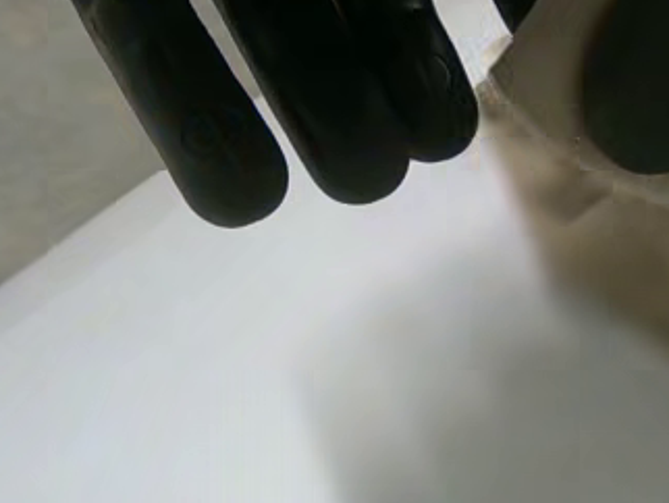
Q1. Tell me the distance from the viewpoint to the surface at x=25, y=59.
A1. about 0.641 metres

Q2. How far is the surface at x=98, y=252 from where the picture was taken?
A2. about 0.578 metres

Q3. Give me the range from the camera to the surface at x=73, y=173.
A3. about 0.676 metres

Q4. For the surface at x=52, y=159 and the surface at x=52, y=294, which is farther from the camera?
A4. the surface at x=52, y=159

Q5. What's the depth to the surface at x=9, y=61?
A5. about 0.640 metres

Q6. How far into the scene is the surface at x=57, y=65, counting from the camera?
A6. about 0.647 metres

